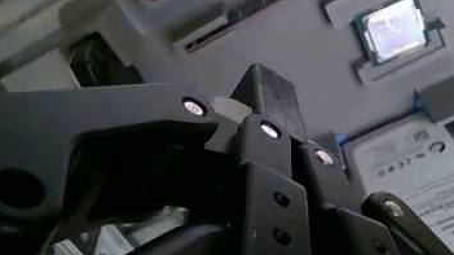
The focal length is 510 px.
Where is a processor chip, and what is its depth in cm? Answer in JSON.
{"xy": [393, 31], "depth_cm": 29.7}
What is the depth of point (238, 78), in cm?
32.4
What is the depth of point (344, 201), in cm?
11.0
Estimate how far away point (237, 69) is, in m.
0.321
